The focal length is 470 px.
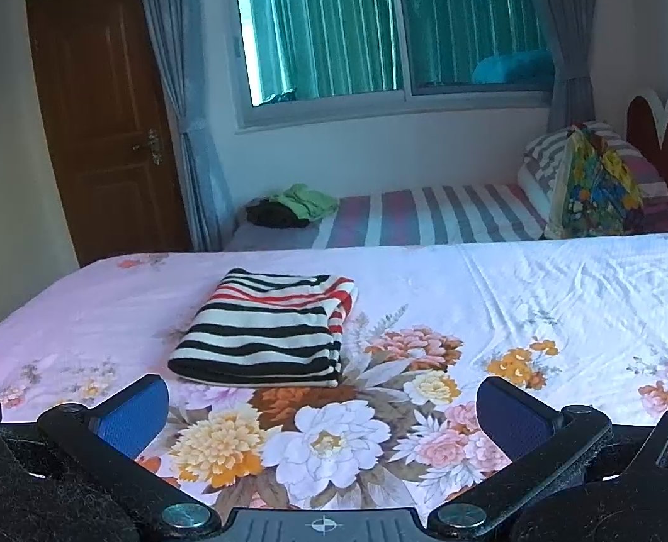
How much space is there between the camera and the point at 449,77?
7.296ft

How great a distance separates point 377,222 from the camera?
6.293 ft

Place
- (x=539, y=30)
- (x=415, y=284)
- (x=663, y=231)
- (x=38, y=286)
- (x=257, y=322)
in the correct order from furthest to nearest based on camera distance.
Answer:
1. (x=38, y=286)
2. (x=539, y=30)
3. (x=663, y=231)
4. (x=415, y=284)
5. (x=257, y=322)

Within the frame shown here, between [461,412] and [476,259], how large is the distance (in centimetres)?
42.2

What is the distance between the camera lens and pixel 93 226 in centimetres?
256.1

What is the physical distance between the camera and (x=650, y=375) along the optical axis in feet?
1.604

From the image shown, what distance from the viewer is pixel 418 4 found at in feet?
6.838

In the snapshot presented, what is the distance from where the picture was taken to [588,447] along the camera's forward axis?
72mm

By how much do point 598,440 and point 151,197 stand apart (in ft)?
8.635

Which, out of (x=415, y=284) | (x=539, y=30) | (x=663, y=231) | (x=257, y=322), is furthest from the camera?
(x=539, y=30)

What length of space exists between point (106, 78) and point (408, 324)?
2340mm

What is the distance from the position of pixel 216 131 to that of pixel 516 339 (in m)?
2.032

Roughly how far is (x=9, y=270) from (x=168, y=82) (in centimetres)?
140.3

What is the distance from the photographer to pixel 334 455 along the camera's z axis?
45.7cm

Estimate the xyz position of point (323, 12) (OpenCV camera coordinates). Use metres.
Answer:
(-0.049, -1.330, 2.150)

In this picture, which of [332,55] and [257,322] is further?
[332,55]

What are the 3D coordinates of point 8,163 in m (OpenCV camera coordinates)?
(-1.879, -0.625, 2.186)

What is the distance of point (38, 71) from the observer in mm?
2225

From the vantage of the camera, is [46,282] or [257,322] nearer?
[257,322]

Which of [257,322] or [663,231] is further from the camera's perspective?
[663,231]

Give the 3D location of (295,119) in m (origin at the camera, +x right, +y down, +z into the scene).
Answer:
(-0.190, -0.760, 2.257)

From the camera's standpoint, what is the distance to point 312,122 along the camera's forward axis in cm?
222.8

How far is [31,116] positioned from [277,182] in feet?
5.316
